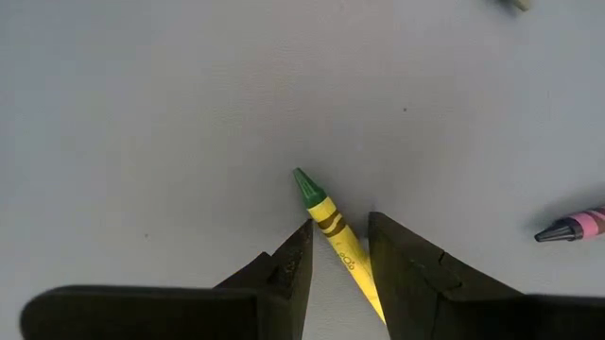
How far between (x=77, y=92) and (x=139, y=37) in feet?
0.094

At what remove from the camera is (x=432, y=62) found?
0.102 m

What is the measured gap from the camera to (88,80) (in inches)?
4.01

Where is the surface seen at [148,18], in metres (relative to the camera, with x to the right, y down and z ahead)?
(-0.051, -0.051, 0.099)

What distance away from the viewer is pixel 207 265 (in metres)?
0.112

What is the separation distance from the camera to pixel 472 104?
0.343 ft

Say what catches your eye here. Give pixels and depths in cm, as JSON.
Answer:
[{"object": "green-tipped crayon", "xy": [325, 220], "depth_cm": 10.4}]

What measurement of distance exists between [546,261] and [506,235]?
0.77 inches

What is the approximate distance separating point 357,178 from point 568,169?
0.076 m

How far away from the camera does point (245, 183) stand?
10.8 cm

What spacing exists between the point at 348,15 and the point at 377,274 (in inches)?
3.26

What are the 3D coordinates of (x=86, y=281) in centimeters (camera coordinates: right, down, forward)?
(-8.2, 4.1, 11.3)

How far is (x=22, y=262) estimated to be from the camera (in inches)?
4.38

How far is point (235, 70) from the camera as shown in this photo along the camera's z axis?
10.2 cm

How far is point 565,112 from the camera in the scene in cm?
10.5
